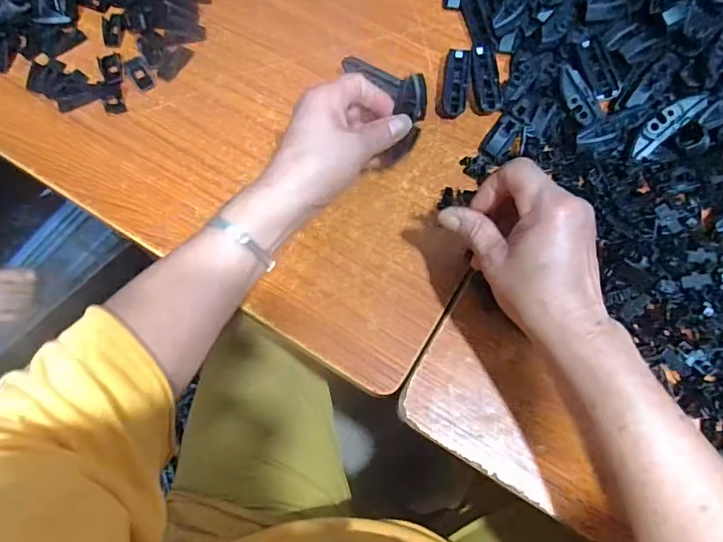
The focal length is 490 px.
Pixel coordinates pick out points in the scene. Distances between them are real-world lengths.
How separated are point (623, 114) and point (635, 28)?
92mm

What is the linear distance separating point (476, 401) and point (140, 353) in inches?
9.52

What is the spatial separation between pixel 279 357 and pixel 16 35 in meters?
0.421

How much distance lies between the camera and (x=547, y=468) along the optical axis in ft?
1.181

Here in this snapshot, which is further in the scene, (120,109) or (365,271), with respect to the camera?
(120,109)

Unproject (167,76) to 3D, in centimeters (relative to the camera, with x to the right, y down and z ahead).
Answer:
(-19.0, -19.2, 48.0)

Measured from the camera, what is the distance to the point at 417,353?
38.7 cm

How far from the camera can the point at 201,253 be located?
1.033ft

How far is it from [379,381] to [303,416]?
148mm

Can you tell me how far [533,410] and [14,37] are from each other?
0.602 m

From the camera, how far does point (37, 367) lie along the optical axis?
275 millimetres

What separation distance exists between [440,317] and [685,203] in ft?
0.738

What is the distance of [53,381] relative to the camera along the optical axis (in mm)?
272

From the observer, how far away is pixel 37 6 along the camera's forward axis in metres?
0.496

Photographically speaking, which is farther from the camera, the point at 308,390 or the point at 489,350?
the point at 308,390

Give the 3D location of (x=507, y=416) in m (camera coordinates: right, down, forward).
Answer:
(0.111, 0.111, 0.371)

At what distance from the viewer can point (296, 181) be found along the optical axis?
33.2 cm

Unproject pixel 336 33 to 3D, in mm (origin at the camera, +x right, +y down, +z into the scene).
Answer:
(-26, -243, 500)

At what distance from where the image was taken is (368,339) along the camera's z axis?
39.4cm

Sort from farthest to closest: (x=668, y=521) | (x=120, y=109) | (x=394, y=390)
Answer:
(x=120, y=109), (x=394, y=390), (x=668, y=521)

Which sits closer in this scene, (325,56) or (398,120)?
(398,120)

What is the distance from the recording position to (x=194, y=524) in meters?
0.413

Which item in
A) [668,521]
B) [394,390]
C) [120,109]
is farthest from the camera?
[120,109]
